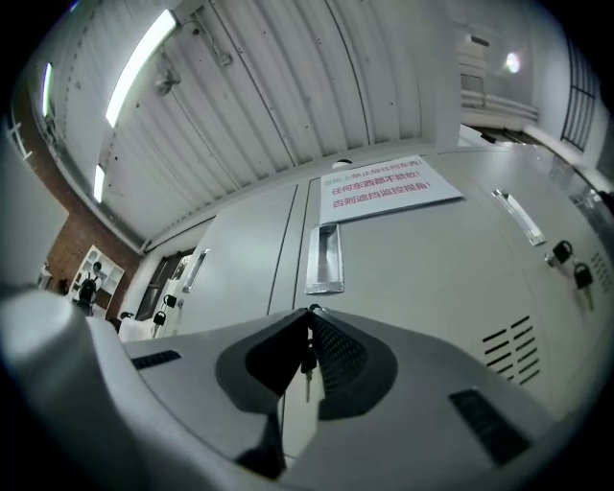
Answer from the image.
From where the picture was taken, the locker door located at (433, 279) is about 4.4 inches away.
Along the viewing axis, the spot at pixel (361, 172) lies beyond the spot at pixel (383, 339) by 7.9 inches.
The spot at pixel (248, 129) and the locker door located at (433, 279) sit about 63.2 inches from each other.
Of the spot at pixel (356, 232) and the spot at pixel (182, 219), the camera is farther from the spot at pixel (182, 219).
The straight-line distance between the spot at pixel (383, 339) and the spot at pixel (182, 219) is 122.7 inches.
